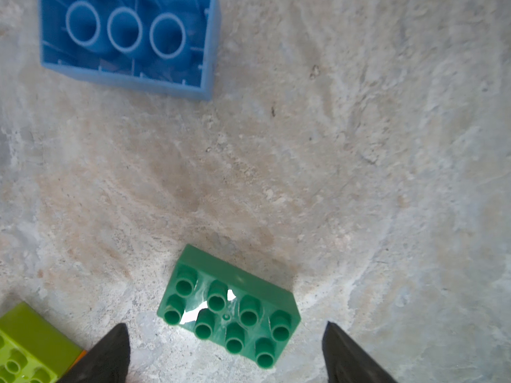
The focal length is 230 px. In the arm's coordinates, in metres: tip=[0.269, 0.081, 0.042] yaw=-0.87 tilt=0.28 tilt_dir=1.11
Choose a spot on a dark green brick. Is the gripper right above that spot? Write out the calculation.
Dark green brick: pixel (228, 311)
Where the gripper would land: (227, 311)
Error right in the picture ≈ 0.000 m
Error up in the picture ≈ 0.000 m
Picture right, in the arm's axes = (cos(yaw), sin(yaw)) = (cos(-0.87), sin(-0.87)) = (0.645, -0.764)
Picture up, in the arm's axes = (-sin(yaw), cos(yaw)) = (0.764, 0.645)
Move = error right × picture right + error up × picture up = 0.000 × (0.645, -0.764) + 0.000 × (0.764, 0.645) = (0.000, 0.000) m
Goal = tip + move = (0.269, 0.081) + (0.000, 0.000) = (0.269, 0.081) m
Distance to move = √(0.000² + 0.000²) = 0.000 m
Lined up (within 0.02 m)? 0.000 < 0.02, so yes
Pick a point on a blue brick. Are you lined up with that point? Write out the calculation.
Blue brick: pixel (126, 42)
Where the gripper would land: (227, 311)
Error right in the picture ≈ -0.040 m
Error up in the picture ≈ 0.109 m
Picture right, in the arm's axes = (cos(yaw), sin(yaw)) = (cos(-0.87), sin(-0.87)) = (0.645, -0.764)
Picture up, in the arm's axes = (-sin(yaw), cos(yaw)) = (0.764, 0.645)
Move = error right × picture right + error up × picture up = -0.040 × (0.645, -0.764) + 0.109 × (0.764, 0.645) = (0.057, 0.101) m
Goal = tip + move = (0.269, 0.081) + (0.057, 0.101) = (0.326, 0.182) m
Distance to move = √(0.057² + 0.101²) = 0.116 m
Lined up (within 0.02 m)? 0.116 ≥ 0.02, so no
